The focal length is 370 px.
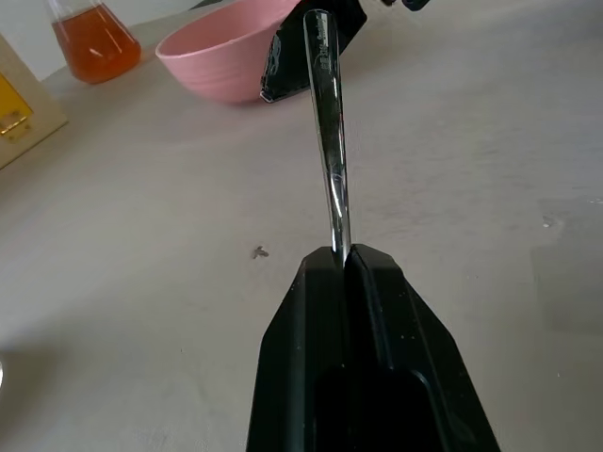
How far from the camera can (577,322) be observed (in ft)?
0.348

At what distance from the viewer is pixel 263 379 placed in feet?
0.201

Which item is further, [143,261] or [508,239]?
[143,261]

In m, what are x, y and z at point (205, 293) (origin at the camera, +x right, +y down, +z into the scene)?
(-0.040, 0.027, 0.156)

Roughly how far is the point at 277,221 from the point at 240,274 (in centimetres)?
3.1

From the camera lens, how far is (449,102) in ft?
0.654

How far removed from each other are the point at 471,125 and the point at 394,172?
0.047 m

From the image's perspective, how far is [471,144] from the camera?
17.3 cm

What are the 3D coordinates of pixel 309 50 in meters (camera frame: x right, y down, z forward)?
(0.002, -0.048, 0.098)

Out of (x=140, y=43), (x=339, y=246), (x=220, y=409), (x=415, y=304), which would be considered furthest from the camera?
(x=140, y=43)

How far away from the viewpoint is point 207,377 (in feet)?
0.421

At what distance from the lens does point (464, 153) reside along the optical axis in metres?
0.170

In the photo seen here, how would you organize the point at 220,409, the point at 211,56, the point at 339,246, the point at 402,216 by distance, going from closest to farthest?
the point at 339,246 → the point at 220,409 → the point at 402,216 → the point at 211,56

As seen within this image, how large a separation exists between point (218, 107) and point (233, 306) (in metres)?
0.177

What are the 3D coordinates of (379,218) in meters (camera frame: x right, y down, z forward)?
(0.033, -0.004, 0.158)

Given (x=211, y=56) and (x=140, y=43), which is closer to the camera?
(x=211, y=56)

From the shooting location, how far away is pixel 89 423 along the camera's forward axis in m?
0.129

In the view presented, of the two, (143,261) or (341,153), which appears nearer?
(341,153)

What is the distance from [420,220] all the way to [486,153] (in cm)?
4.9

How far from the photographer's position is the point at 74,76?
0.464 metres

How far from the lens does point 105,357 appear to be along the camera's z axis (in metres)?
0.149

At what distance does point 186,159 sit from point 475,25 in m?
0.216

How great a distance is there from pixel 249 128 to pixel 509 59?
158 millimetres
